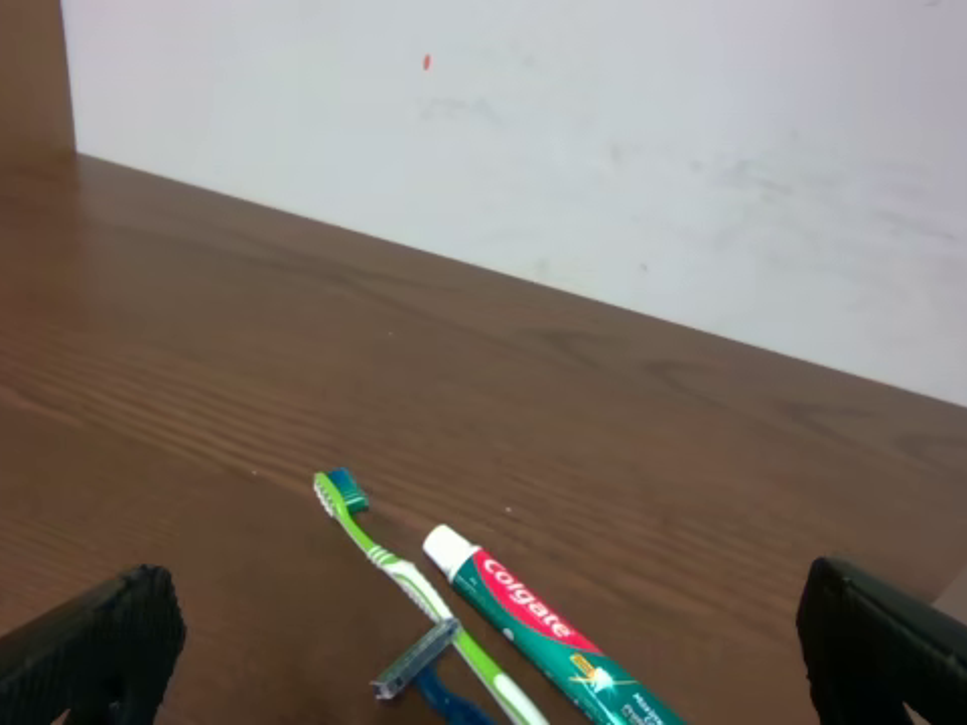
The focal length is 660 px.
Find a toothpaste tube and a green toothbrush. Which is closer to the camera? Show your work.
Toothpaste tube: pixel (561, 643), depth ~ 26.9 cm
Green toothbrush: pixel (337, 490), depth ~ 32.8 cm
Comparison: 26.9 < 32.8
Closer: toothpaste tube
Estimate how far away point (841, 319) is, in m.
0.578
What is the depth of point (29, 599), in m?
0.259
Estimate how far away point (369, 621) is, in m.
0.282
